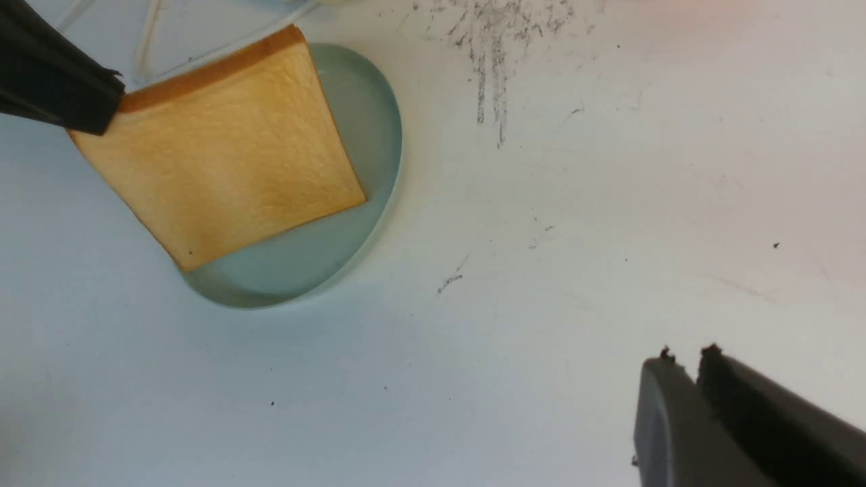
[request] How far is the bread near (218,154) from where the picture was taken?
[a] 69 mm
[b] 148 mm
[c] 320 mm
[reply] [c]
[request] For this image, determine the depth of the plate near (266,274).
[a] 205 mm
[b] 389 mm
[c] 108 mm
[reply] [b]
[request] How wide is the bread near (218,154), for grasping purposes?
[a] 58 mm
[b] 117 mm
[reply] [b]
